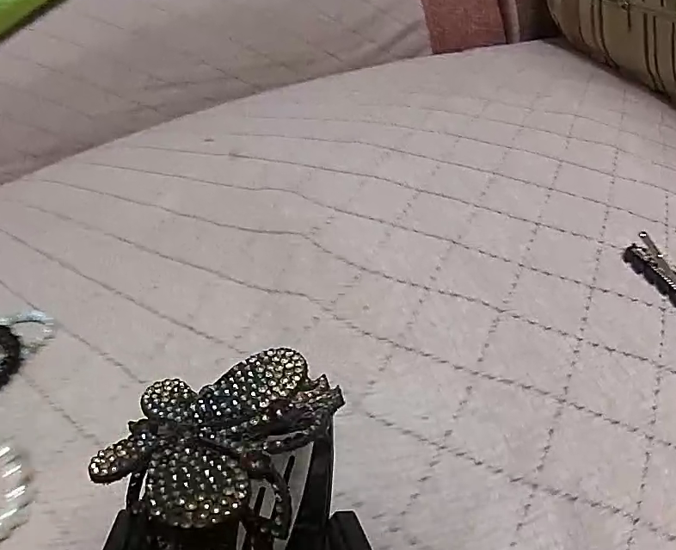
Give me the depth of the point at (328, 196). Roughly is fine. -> The z-distance from the camera to the point at (328, 196) is 30 centimeters.
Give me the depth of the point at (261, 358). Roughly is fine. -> The z-distance from the camera to the point at (261, 358) is 11 centimeters.
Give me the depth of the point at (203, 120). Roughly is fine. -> The z-distance from the camera to the point at (203, 120) is 46 centimeters.
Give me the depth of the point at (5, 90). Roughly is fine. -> The z-distance from the camera to the point at (5, 90) is 47 centimeters.
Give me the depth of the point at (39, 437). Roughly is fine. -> The z-distance from the camera to the point at (39, 437) is 19 centimeters.
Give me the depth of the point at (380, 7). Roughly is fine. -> The z-distance from the camera to the point at (380, 7) is 50 centimeters.
